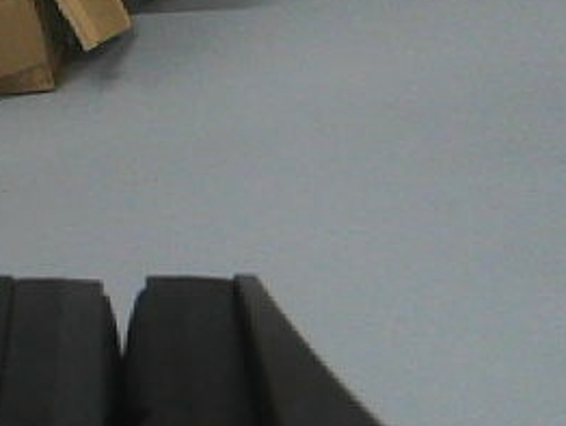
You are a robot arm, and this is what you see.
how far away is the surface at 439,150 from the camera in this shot It's 70.4 in away.
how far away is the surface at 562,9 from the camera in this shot It's 85.4 in away.
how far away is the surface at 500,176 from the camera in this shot It's 67.7 in away.
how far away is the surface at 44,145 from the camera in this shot It's 72.4 in away.
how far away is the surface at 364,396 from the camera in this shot It's 53.5 in away.
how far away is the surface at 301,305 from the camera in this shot It's 57.9 in away.
